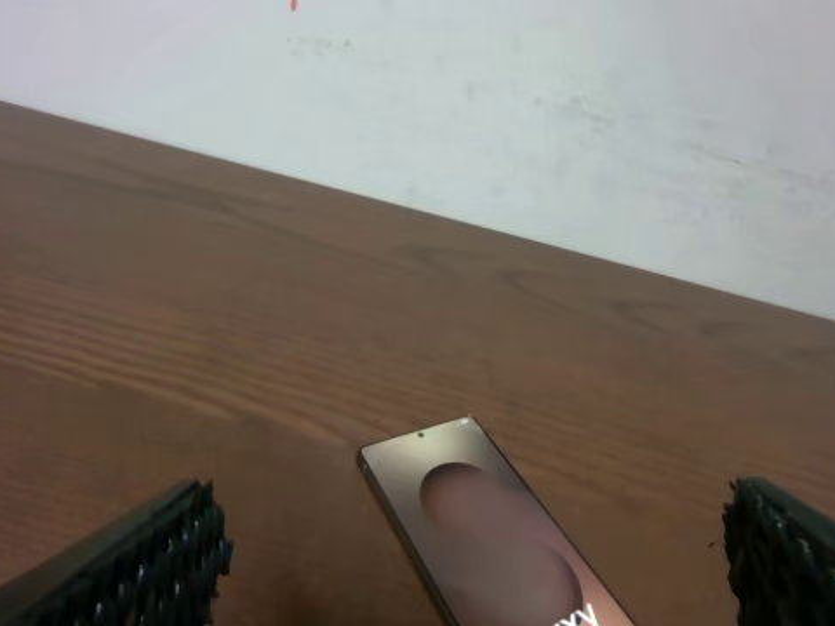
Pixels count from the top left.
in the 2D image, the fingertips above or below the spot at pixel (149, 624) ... Above.
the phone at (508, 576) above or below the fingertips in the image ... Below.
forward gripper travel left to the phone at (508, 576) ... 0.111 m.
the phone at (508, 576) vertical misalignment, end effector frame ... Down by 0.153 m.
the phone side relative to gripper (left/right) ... Right.
